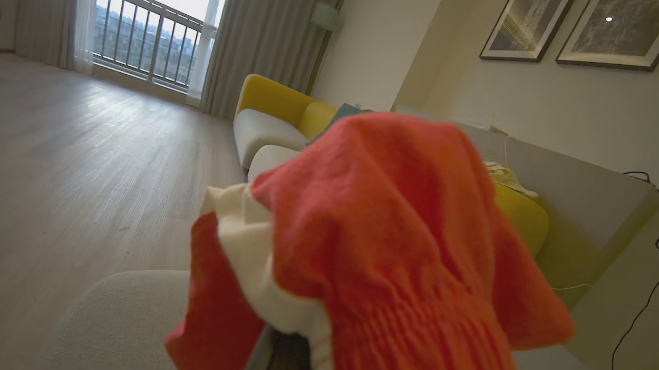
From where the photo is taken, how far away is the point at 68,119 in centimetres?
155.5

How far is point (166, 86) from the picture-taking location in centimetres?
299.9

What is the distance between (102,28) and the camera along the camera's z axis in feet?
8.58

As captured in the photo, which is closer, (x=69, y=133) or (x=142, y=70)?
(x=69, y=133)

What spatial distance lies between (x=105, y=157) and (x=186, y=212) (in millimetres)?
610

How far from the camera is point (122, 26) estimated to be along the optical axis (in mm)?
2684

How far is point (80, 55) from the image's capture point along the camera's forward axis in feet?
8.28

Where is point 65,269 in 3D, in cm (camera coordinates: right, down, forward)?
(-74.5, 24.0, 71.3)

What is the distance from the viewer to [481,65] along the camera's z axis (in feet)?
5.54

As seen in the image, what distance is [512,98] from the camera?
4.842 feet

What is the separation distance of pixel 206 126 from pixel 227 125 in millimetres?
323

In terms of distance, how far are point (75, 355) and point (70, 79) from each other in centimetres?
308.1

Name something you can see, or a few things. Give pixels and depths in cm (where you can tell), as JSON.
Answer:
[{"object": "seat", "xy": [114, 316], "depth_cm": 32.1}, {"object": "window", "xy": [151, 42]}, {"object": "floor", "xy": [72, 152], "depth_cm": 125.6}, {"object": "clothing", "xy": [372, 248]}]

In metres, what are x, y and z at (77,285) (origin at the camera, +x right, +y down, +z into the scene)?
(-0.685, 0.273, 0.690)

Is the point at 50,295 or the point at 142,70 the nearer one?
the point at 50,295

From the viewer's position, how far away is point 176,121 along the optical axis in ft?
7.73

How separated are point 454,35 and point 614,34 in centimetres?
93.5

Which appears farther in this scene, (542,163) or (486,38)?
(486,38)
